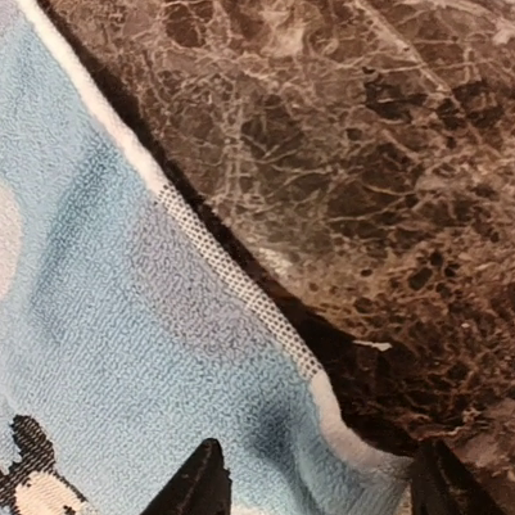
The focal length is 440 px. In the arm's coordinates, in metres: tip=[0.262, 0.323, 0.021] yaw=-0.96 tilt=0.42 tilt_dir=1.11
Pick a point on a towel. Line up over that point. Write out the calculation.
Towel: at (95, 338)
Where the gripper would land: (323, 455)
Error right in the picture ≈ -0.065 m
Error up in the picture ≈ 0.022 m
Picture right, in the arm's axes = (cos(yaw), sin(yaw)) = (cos(-0.96), sin(-0.96)) = (0.574, -0.819)
Picture up, in the arm's axes = (-sin(yaw), cos(yaw)) = (0.819, 0.574)
Move = error right · picture right + error up · picture up = -0.065 · (0.574, -0.819) + 0.022 · (0.819, 0.574) = (-0.019, 0.066) m
Goal = tip + move = (0.262, 0.323) + (-0.019, 0.066) = (0.243, 0.389) m
Distance to move = √((-0.019)² + 0.066²) = 0.069 m
Lined up before moving (within 0.02 m)? 0.069 ≥ 0.02, so no
